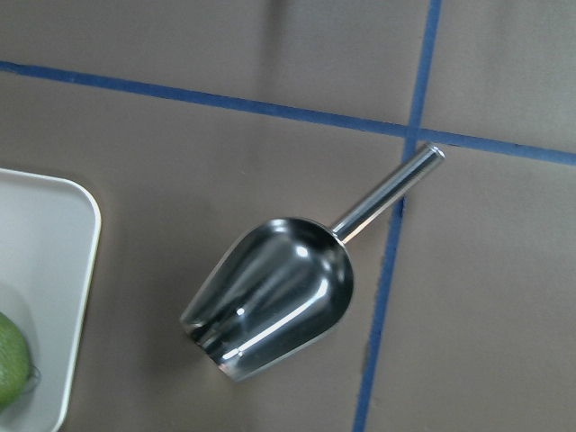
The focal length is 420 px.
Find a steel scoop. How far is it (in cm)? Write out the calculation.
Location: (279, 288)
Opposite edges: (208, 355), (430, 145)
Size in the image = √((430 - 208)² + (355 - 145)²) = 306 px
Physical size ≈ 23.6 cm
Depth = focal length × physical size / size in the image = 420 × 23.6 / 306 = 32.4 cm
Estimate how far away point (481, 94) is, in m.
0.348
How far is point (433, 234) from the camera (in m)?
0.349
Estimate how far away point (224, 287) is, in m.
0.319
